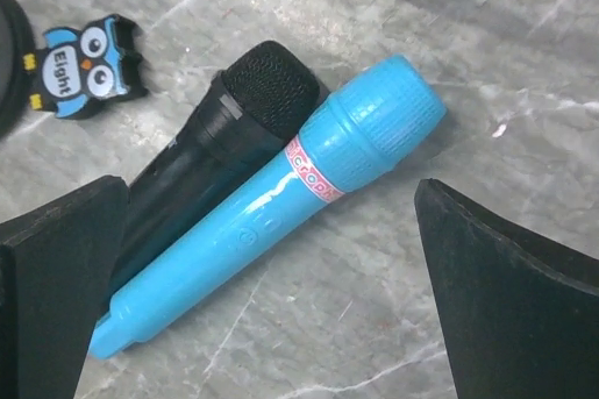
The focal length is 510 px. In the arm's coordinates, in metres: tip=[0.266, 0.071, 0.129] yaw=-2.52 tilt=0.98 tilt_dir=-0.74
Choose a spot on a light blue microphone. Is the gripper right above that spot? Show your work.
Light blue microphone: pixel (378, 115)
Spot straight below the gripper: (328, 179)
Error right in the image ≈ 0.023 m
Error up in the image ≈ 0.028 m
Image right, in the arm's axes = (cos(yaw), sin(yaw)) = (cos(-2.52), sin(-2.52)) = (-0.813, -0.582)
Image up, in the arm's axes = (-sin(yaw), cos(yaw)) = (0.582, -0.813)
Move = error right × image right + error up × image up = 0.023 × (-0.813, -0.582) + 0.028 × (0.582, -0.813) = (-0.002, -0.036) m
Goal = tip + move = (0.266, 0.071) + (-0.002, -0.036) = (0.264, 0.035) m
Distance to move = √((-0.002)² + (-0.036)²) = 0.036 m
Lined up (within 0.02 m)? 0.036 ≥ 0.02, so no
